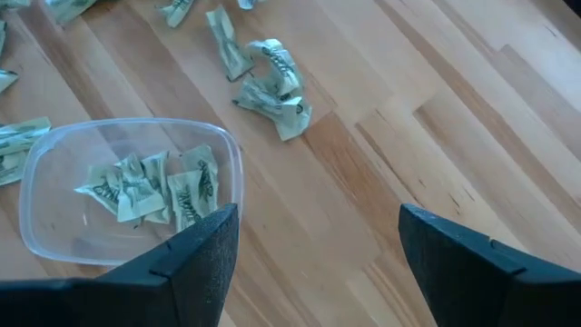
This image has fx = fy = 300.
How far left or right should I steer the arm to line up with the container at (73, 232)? 19.2 centimeters to the left.
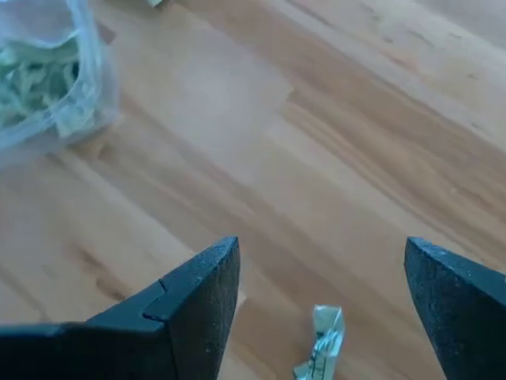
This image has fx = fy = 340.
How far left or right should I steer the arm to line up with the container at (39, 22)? 20.9 centimeters to the left.
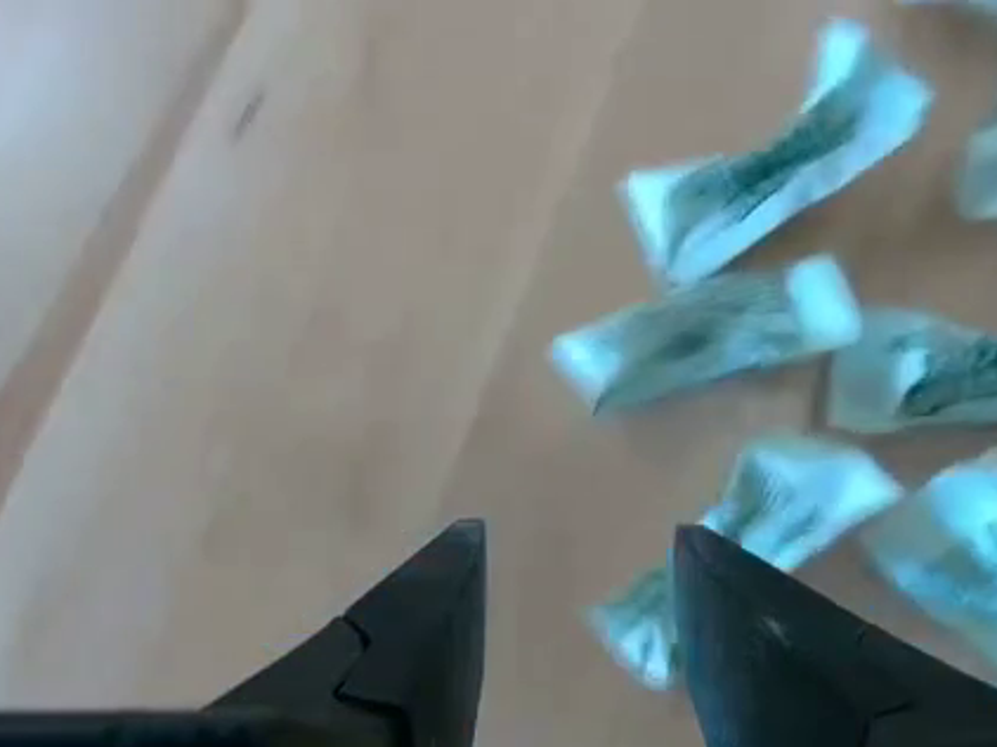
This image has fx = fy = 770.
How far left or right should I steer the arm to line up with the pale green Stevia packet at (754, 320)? 3.6 centimeters to the right.
